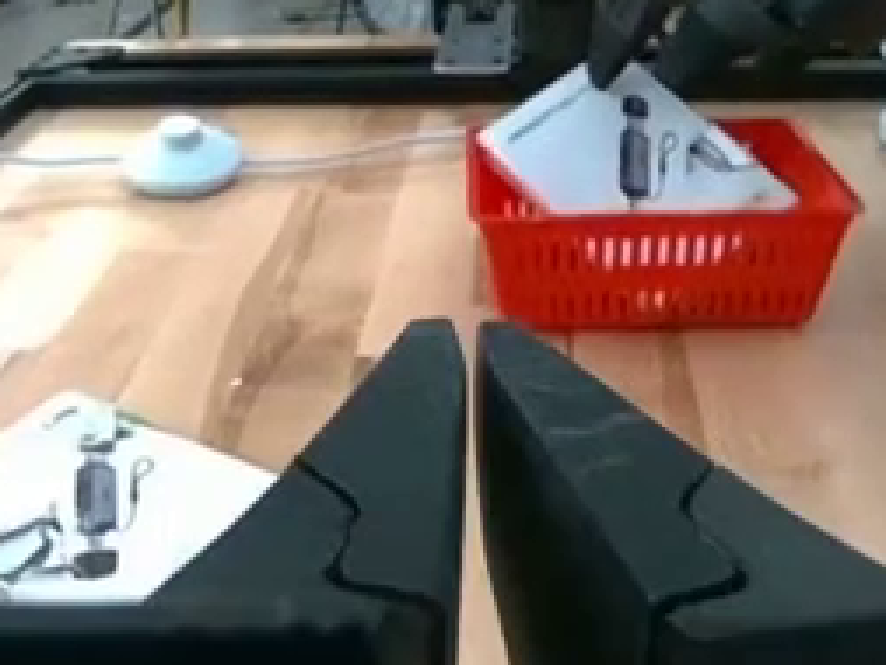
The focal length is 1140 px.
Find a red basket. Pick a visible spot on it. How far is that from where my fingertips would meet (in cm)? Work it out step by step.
Where the fingertips would meet: at (468, 368), depth ≈ 11.0 cm
Red basket: at (590, 267), depth ≈ 48.2 cm
Ahead = object depth - fingertip depth = 48.2 - 11.0 = 37.2 cm
Right of the fingertips ≈ 8.6 cm
Down from the fingertips ≈ 2.2 cm
Straight-line distance = sqrt(ahead^2 + right^2 + down^2) = sqrt(37.2^2 + 8.6^2 + 2.2^2) = 38.2 cm
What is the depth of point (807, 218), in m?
0.463
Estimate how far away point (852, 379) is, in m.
0.449
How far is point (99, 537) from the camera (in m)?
0.373
